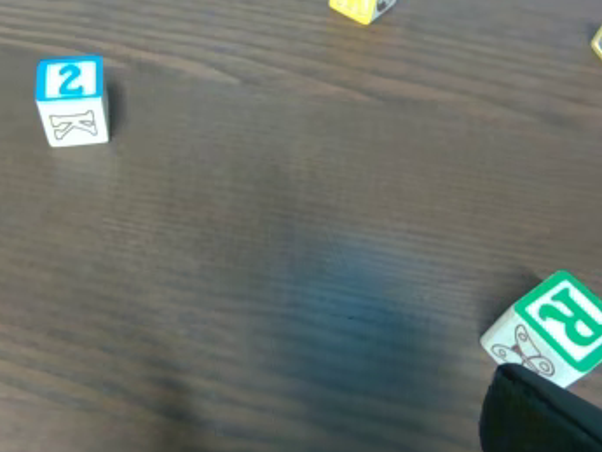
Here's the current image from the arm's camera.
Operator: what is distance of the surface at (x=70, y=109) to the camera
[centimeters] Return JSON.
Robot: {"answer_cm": 24.0}
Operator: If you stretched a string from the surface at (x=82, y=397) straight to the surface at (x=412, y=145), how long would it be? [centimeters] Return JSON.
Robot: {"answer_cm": 19.2}
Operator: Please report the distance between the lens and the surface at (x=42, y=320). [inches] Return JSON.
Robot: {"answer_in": 8.3}
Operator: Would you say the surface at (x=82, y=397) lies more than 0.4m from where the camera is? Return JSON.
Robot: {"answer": false}
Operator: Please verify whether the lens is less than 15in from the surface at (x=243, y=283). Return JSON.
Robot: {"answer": true}
